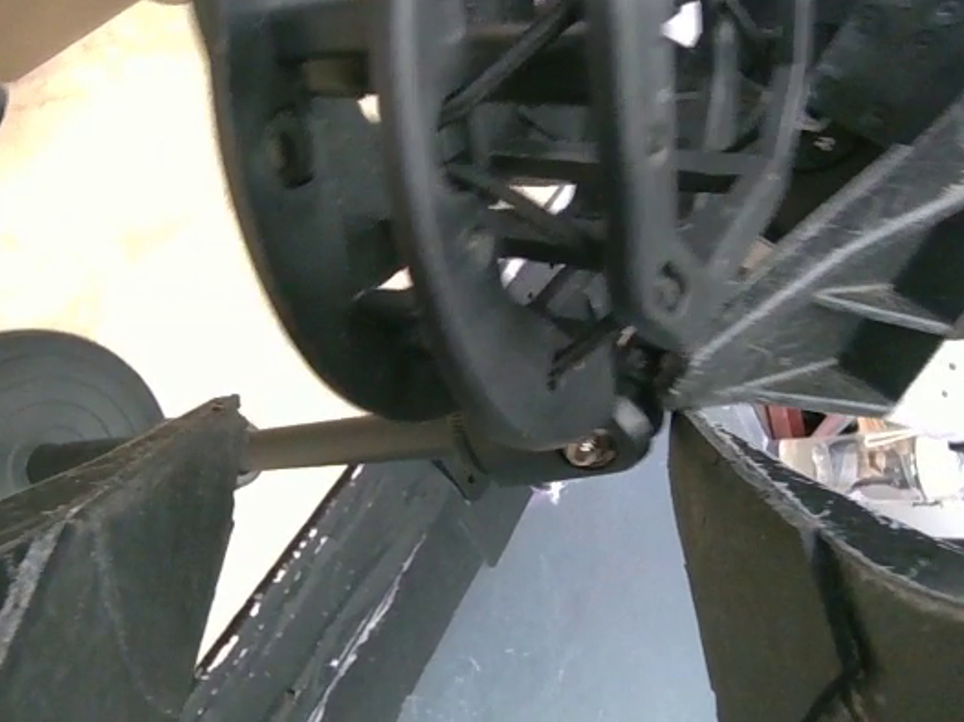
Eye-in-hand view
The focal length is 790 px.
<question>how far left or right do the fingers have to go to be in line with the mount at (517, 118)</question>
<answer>right: 0.4 in</answer>
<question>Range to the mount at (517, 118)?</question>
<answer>3.4 in</answer>
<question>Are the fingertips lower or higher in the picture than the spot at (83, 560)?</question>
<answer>higher</answer>
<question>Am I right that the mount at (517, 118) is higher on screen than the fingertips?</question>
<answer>yes</answer>
